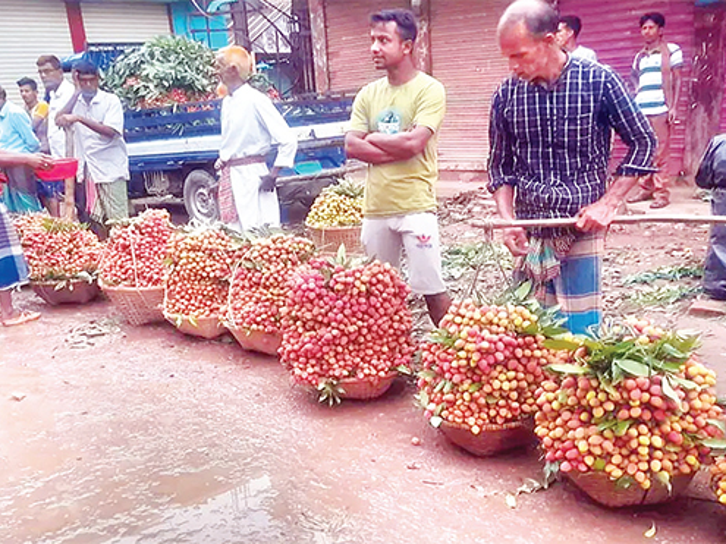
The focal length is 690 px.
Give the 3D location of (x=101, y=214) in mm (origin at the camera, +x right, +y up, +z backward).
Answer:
(-2758, 605, -7267)

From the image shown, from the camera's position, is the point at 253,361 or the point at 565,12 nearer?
the point at 253,361

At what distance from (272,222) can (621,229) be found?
3.81 metres

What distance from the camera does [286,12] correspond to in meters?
14.5

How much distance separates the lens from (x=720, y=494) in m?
2.38

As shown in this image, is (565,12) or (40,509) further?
(565,12)

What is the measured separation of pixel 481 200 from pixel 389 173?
5.52m

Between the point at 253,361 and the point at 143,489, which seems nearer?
the point at 143,489

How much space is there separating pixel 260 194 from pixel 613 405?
3763 millimetres

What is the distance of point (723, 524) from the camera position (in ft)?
8.34

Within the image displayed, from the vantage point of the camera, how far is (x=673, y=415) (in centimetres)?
249

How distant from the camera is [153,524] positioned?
9.29 ft

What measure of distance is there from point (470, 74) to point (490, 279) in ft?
18.2

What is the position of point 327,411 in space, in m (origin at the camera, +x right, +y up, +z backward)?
(-0.19, -0.75, -3.71)

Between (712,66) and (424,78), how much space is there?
570 cm

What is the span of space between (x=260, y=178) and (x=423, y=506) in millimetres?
3427

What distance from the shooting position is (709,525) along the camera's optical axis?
2.54 metres

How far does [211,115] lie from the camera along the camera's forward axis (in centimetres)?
819

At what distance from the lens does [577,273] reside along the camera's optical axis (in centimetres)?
302

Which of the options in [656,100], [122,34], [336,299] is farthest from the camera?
[122,34]

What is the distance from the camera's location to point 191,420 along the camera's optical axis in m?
3.75

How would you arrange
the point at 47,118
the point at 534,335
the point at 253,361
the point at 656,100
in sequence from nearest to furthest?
1. the point at 534,335
2. the point at 253,361
3. the point at 656,100
4. the point at 47,118

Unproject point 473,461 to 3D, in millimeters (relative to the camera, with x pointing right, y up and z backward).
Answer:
(497, -854, -3100)
